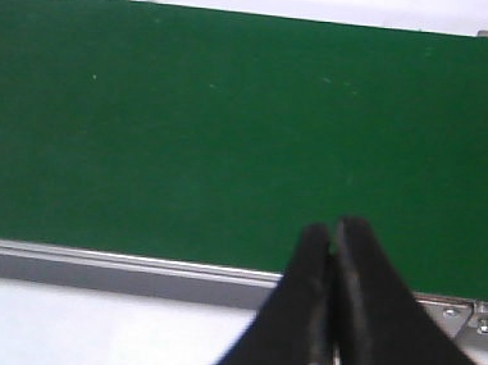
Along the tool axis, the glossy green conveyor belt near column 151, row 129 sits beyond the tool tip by 200 millimeters.
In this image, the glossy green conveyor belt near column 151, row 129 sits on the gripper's left.
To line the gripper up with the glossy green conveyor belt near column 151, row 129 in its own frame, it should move 96 millimeters left and 58 millimeters down.
